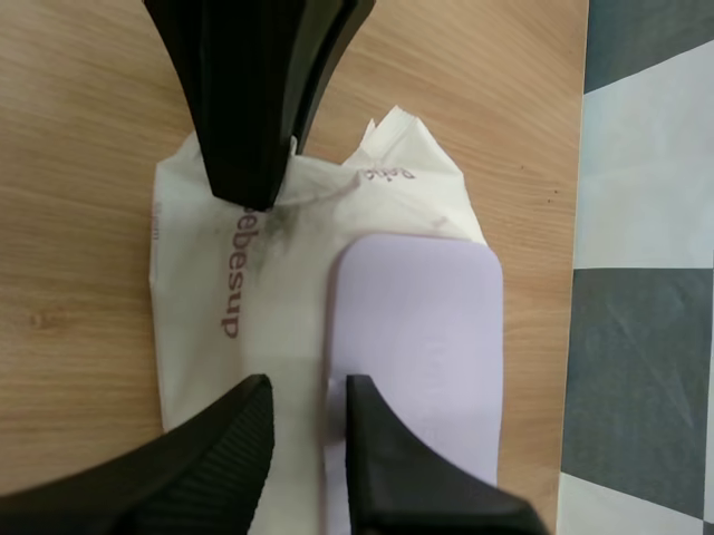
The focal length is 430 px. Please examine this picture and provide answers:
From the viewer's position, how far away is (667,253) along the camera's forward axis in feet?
0.96

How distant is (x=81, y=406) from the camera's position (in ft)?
0.48

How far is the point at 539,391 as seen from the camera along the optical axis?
0.991 ft

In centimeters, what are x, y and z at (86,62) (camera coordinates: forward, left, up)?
(14.9, 9.5, 7.3)

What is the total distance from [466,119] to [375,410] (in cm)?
22.4

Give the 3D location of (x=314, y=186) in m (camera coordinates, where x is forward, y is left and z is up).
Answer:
(0.133, 0.014, 0.026)

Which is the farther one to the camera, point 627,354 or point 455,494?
point 627,354

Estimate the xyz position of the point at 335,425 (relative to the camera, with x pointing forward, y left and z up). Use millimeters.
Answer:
(122, 7, -43)

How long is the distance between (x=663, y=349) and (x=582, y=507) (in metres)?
0.13

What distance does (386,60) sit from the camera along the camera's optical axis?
0.23 meters

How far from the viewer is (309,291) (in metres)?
0.12

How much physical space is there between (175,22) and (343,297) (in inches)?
3.21

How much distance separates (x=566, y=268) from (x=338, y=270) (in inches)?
10.10

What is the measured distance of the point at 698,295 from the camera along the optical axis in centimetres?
27.4

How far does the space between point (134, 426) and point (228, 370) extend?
5.4 centimetres

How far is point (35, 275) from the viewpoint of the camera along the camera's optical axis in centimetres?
14.1

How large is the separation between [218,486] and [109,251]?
112 millimetres

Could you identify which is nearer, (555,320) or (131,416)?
(131,416)

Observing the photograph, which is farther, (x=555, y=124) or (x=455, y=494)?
(x=555, y=124)

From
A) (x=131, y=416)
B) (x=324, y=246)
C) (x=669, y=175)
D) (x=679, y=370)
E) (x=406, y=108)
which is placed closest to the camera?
(x=324, y=246)

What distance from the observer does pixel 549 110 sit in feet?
1.03

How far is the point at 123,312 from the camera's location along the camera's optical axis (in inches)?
6.11

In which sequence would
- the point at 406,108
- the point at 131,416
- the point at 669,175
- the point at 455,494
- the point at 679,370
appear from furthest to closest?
1. the point at 669,175
2. the point at 679,370
3. the point at 406,108
4. the point at 131,416
5. the point at 455,494
